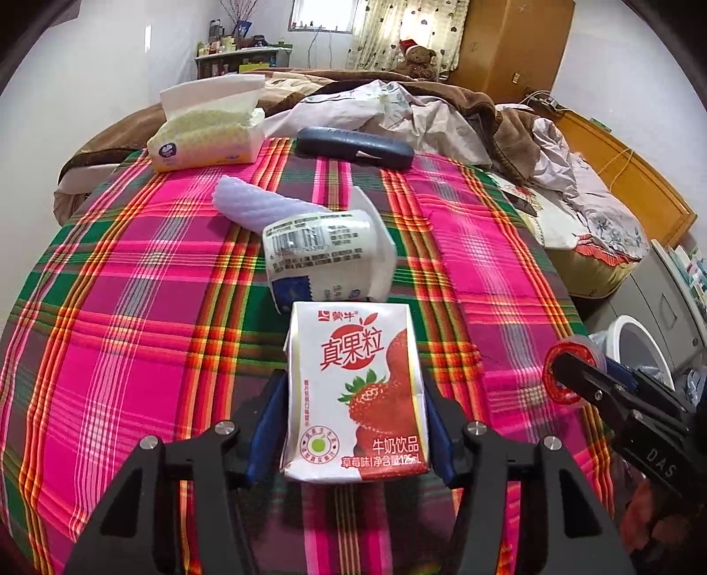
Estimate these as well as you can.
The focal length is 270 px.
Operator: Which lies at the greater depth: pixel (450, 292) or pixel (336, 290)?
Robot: Pixel (450, 292) is further.
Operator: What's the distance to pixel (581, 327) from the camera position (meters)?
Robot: Estimated at 0.20 m.
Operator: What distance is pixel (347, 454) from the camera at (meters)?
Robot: 0.08 m, roughly.
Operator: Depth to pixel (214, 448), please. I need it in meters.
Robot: That's 0.07 m.
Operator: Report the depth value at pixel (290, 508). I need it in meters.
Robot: I'd estimate 0.10 m.
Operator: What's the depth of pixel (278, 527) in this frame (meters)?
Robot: Somewhere near 0.09 m.
